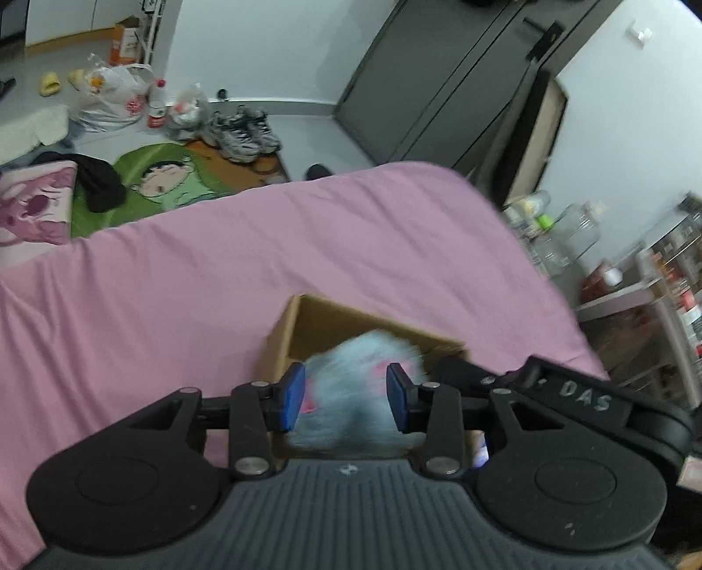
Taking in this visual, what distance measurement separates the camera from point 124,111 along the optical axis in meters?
0.835

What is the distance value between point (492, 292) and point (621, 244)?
2.562 ft

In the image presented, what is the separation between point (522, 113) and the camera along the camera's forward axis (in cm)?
63.2

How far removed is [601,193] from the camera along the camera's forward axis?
80.9 centimetres

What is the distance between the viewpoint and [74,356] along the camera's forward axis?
0.190 meters

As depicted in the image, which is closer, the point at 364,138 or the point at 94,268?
the point at 94,268

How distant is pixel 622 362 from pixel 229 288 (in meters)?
1.103

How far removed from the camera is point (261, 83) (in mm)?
1132

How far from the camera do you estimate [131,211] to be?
0.759 meters

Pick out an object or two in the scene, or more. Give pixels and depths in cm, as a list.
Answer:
- box (316, 316): 24.3 cm

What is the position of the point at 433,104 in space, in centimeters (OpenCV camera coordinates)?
(35.2, -77.4, 114.9)

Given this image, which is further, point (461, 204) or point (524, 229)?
point (524, 229)

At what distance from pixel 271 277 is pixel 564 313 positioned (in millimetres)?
574

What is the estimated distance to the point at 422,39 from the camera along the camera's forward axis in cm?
104.9

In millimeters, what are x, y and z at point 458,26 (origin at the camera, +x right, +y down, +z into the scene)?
(441, -1053, 916)

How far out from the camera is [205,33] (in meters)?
0.775

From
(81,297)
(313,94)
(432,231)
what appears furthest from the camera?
(313,94)

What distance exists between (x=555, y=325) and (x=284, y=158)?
108.6cm
